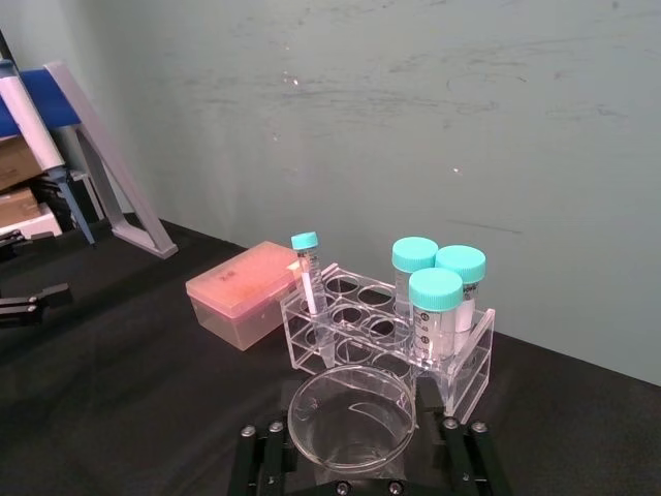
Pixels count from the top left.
closer to camera: pixel (466, 284) or pixel (616, 234)? -> Pixel (466, 284).
how far between pixel (450, 114) and pixel (213, 73)
A rough figure will do. -> 0.56 meters.
depth from camera for pixel (460, 24)
A rough figure will do. -> 0.55 meters.
Depth-wise, how much farther is pixel (213, 73) than pixel (450, 114)? A rough figure will do. -> 0.29 meters.
Looking at this photo, is pixel (168, 435) farther from the camera than pixel (351, 169)? Return a boolean. -> False
